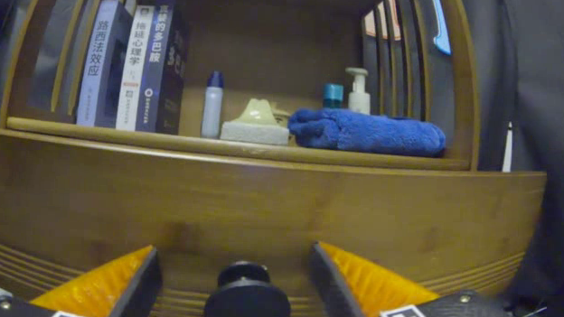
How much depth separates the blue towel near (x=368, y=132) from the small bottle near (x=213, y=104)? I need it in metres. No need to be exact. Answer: 0.18 metres
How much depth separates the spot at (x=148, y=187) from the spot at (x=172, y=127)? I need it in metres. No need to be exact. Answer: 0.38 metres
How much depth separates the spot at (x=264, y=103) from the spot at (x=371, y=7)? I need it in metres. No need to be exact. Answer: 0.24 metres
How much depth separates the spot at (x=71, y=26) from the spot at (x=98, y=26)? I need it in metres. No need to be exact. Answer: 0.06 metres
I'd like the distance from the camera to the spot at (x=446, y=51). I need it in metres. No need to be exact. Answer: 0.75 metres
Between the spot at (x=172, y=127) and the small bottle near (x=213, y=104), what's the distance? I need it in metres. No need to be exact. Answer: 0.11 metres
